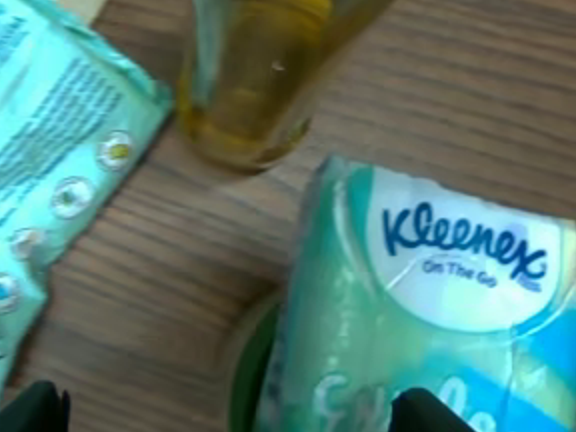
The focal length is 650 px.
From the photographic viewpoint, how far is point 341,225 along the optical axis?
11.1 cm

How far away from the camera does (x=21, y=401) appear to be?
0.085 meters

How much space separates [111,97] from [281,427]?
0.377 feet

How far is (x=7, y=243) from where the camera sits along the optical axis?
7.12 inches

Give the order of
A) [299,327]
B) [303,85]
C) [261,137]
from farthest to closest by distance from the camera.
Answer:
1. [261,137]
2. [303,85]
3. [299,327]

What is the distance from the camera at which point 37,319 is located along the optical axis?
20.5 cm

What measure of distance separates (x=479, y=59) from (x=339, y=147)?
6.4 centimetres

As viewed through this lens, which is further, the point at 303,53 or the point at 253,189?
the point at 253,189

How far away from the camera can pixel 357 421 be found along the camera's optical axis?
107 mm

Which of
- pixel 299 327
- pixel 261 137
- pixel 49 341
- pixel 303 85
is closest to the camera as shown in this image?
pixel 299 327

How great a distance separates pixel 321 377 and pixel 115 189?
0.422 feet

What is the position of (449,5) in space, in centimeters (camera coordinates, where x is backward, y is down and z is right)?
(-24.3, -7.9, 6.0)

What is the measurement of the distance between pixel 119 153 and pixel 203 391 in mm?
81

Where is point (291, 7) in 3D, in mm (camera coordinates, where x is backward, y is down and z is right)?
(-113, -37, 0)

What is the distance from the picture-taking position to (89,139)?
0.183 m

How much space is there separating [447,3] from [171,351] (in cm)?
16.1

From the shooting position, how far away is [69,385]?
8.03 inches

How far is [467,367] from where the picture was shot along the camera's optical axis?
111 millimetres

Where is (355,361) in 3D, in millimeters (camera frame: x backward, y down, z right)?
(-108, 24, 11)

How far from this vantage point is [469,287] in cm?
11.2

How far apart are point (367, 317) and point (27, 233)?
115mm

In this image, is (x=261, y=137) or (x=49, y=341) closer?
(x=261, y=137)

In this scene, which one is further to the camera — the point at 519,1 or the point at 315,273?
the point at 519,1
